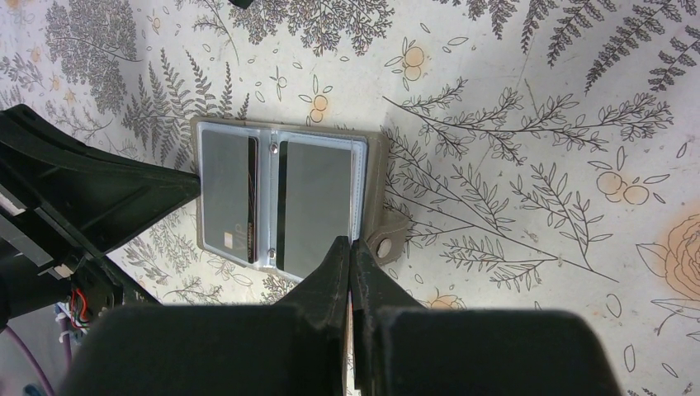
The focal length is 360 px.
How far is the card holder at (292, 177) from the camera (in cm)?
22.7
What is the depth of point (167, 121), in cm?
28.3
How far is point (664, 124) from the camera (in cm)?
13.7
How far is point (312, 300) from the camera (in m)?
0.081
